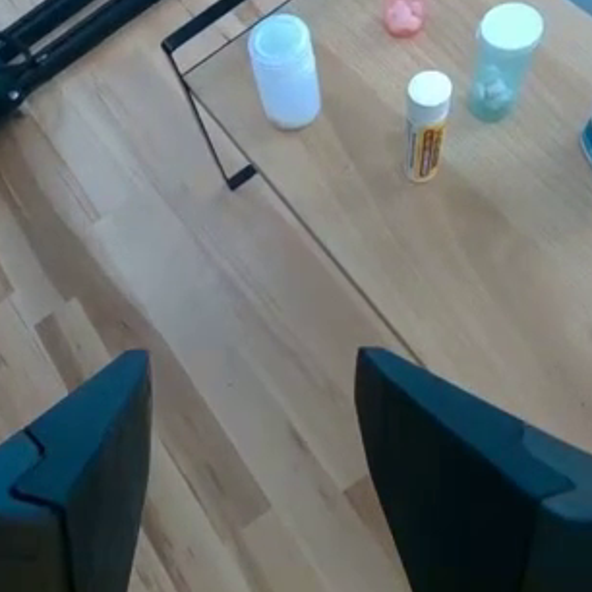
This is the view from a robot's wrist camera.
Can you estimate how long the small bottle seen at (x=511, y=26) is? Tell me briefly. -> About 2.5 in, I think.
